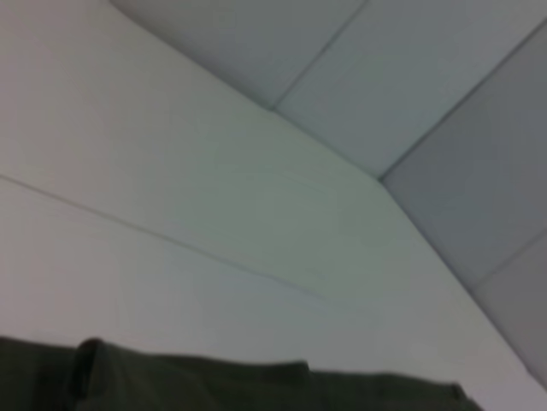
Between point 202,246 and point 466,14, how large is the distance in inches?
32.47

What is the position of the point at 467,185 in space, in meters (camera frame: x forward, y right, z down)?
(1.093, 0.415, -0.049)

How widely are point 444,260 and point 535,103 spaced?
1.183ft

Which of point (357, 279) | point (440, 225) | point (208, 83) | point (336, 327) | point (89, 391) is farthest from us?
point (440, 225)

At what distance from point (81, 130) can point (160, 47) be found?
0.422 metres

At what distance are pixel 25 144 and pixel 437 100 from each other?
3.114 ft

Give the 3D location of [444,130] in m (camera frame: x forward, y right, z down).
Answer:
(1.176, 0.395, -0.176)

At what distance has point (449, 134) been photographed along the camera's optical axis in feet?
3.814

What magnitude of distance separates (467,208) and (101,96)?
2.606 feet

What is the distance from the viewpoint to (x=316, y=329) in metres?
0.484

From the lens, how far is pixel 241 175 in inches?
25.86

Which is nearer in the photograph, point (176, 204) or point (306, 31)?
point (176, 204)

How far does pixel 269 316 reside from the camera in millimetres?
442

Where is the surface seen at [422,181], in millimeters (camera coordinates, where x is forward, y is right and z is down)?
(1174, 348, -63)

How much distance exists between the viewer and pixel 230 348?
1.223 feet

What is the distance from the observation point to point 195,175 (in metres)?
0.559

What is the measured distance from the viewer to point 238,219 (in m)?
0.551

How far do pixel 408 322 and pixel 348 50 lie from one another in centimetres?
55.4

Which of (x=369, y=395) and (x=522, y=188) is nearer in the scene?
(x=369, y=395)

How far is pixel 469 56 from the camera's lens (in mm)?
1090

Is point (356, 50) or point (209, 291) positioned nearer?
point (209, 291)

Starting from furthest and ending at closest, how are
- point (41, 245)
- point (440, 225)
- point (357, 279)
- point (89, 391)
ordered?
point (440, 225), point (357, 279), point (41, 245), point (89, 391)

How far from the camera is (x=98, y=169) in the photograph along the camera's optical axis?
0.436 meters
